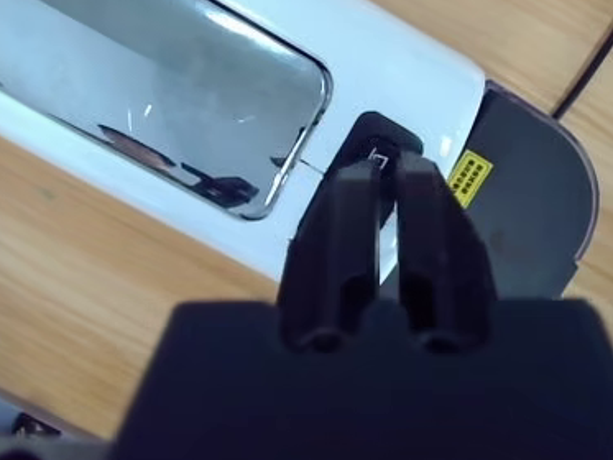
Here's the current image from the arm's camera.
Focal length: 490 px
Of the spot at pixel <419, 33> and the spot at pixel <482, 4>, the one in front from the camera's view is the spot at pixel <419, 33>.
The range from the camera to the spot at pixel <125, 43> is 5 inches.
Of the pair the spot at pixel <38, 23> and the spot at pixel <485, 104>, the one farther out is the spot at pixel <485, 104>.
